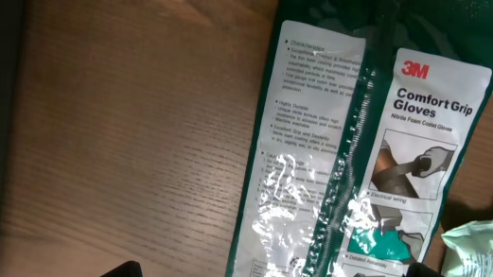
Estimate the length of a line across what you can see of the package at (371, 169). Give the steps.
True span ~ 12.9 cm
Edge pixels: (251, 146), (448, 184)
Span in the image = sqrt((448 - 251)**2 + (184 - 146)**2) = 201 px
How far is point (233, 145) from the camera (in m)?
0.208
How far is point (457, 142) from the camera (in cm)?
18.8
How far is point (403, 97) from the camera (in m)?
0.180
